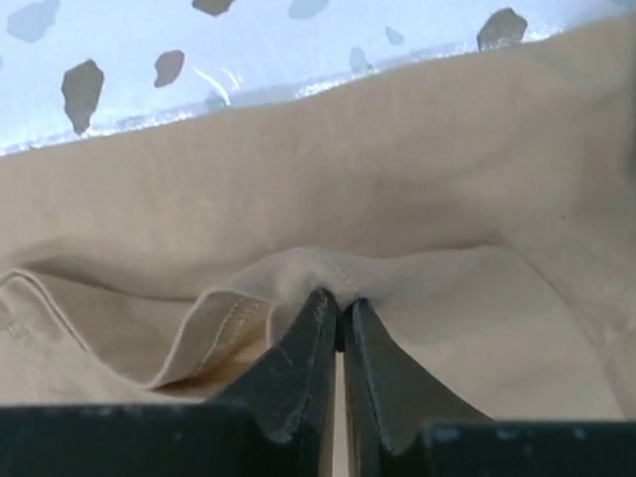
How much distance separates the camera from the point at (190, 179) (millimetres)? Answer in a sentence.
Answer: Looking through the camera, the point at (190, 179) is about 206 mm away.
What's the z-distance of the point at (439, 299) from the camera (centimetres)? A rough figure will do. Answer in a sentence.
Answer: The point at (439, 299) sits 19 cm from the camera.
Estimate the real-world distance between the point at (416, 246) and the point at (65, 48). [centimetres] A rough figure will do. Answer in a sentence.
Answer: The point at (65, 48) lies at a distance from the point at (416, 246) of about 14 cm.
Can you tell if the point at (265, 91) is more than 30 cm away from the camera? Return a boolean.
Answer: False
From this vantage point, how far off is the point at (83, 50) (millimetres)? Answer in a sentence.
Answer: The point at (83, 50) has a depth from the camera of 206 mm.
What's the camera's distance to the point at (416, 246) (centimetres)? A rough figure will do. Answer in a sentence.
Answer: In this image, the depth of the point at (416, 246) is roughly 20 cm.
